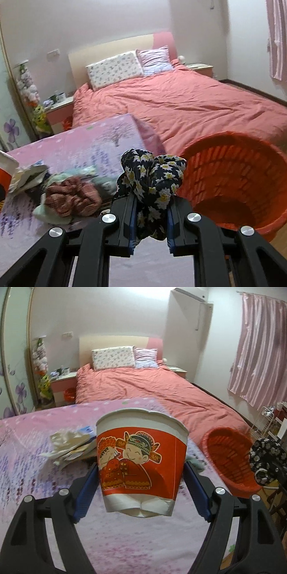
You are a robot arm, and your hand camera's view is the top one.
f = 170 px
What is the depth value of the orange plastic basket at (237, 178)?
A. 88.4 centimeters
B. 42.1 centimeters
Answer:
B. 42.1 centimeters
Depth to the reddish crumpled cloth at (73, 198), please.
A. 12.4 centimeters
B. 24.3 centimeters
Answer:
B. 24.3 centimeters
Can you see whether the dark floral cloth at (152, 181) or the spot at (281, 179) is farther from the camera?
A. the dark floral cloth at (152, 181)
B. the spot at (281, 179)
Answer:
B. the spot at (281, 179)
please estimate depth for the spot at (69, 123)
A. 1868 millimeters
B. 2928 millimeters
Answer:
A. 1868 millimeters
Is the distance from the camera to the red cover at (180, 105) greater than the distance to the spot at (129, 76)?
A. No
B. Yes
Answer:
A. No
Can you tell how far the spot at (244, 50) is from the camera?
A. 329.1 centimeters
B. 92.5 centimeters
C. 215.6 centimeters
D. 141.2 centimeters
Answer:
C. 215.6 centimeters
